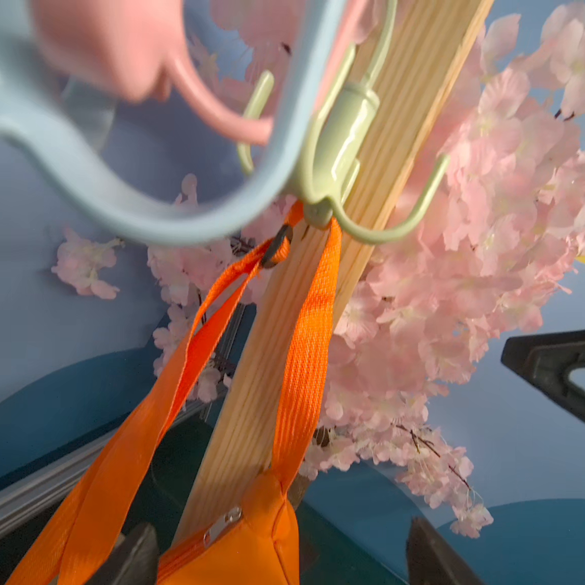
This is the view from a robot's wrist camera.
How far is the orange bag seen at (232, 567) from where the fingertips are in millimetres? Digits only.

181

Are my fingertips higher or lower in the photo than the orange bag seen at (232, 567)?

higher

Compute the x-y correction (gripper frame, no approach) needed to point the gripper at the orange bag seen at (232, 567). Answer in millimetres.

35 to the left and 159 down

